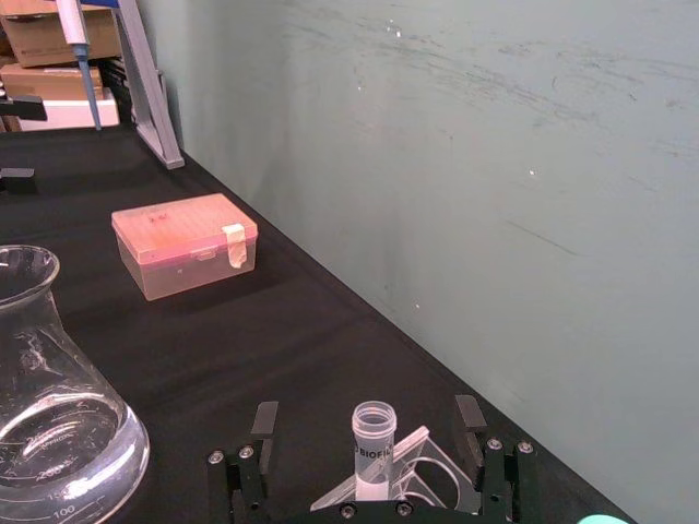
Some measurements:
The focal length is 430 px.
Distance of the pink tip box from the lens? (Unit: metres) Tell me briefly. Estimated at 0.384 m.
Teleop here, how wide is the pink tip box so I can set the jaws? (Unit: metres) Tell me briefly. Roughly 0.133 m.
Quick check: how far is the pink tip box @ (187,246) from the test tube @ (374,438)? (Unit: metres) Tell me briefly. Approximately 0.276 m.
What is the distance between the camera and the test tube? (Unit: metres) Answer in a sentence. Its depth is about 0.172 m.
